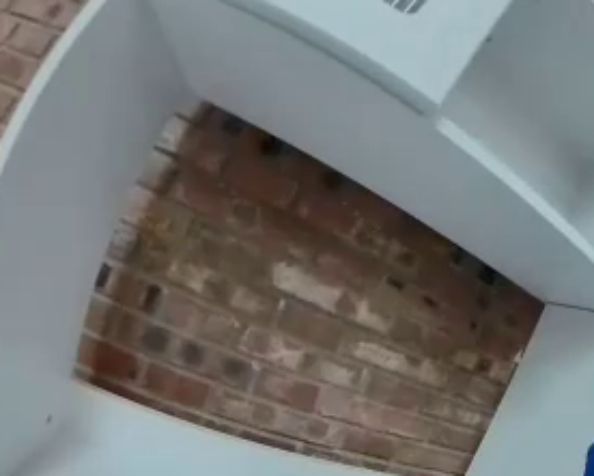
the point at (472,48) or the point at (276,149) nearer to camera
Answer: point at (472,48)
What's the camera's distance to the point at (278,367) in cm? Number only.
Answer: 53.9
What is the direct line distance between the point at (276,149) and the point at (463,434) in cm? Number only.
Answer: 65.8
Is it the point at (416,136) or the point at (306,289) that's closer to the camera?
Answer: point at (416,136)
